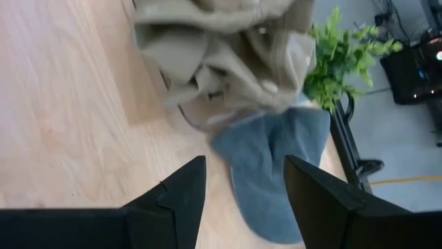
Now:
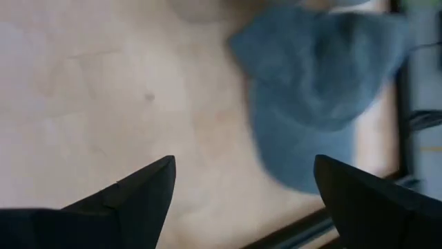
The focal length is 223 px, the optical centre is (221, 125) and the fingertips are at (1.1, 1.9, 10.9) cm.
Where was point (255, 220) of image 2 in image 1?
out of view
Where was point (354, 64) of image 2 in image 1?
[298, 146]
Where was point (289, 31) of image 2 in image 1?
[250, 133]
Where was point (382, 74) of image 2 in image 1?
[319, 149]
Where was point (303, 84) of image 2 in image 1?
[265, 166]
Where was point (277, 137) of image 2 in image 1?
[255, 205]
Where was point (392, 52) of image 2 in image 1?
[322, 133]
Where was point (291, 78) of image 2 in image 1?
[256, 164]
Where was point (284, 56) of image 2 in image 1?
[249, 150]
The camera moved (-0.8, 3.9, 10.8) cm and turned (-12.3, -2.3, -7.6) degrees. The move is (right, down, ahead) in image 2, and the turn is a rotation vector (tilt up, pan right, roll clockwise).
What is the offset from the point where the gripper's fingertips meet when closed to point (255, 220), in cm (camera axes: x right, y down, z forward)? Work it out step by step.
Match in image 1: out of view, so can't triangulate
Estimated depth ≈ 26.6 cm
Right of the camera = (x − centre x) × depth / focal length = (255 − 221) × 26.6 / 223 = 4.1 cm
Down from the camera = (y − centre y) × depth / focal length = (220 − 125) × 26.6 / 223 = 11.3 cm
From the fingertips = (right, down, depth) − fingertips = (4.1, 11.3, 26.6) − (1.1, 1.9, 10.9) = (3.0, 9.4, 15.7) cm
Is that point where the fingertips would close? no
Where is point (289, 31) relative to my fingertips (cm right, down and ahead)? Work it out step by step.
Match in image 1: (250, 133)
Lens distortion: small
Corrected for the turn = (250, 133) rotated by (12.3, 2.3, 7.6) degrees = (262, 89)
Disparity in y = 89 − 31 = 58 px
Pixels from centre = 89 − 125 = -36 px
Depth = (focal length × move down − pixels from centre × move ahead) / disparity = (223 × 3.9 − (-36) × 10.8) / 58 = (869.7 − (-388.8)) / 58 = 1258.5 / 58 = 21.7 cm
Right of the camera = (x − centre x) × depth / focal length = (289 − 221) × 21.7 / 223 = 6.6 cm
Down from the camera = (y − centre y) × depth / focal length = (31 − 125) × 21.7 / 223 = -9.1 cm
From the fingertips = (right, down, depth) − fingertips = (6.6, -9.1, 21.7) − (1.1, 1.9, 10.9) = (5.5, -11.0, 10.8) cm
Is that point where the fingertips would close? no
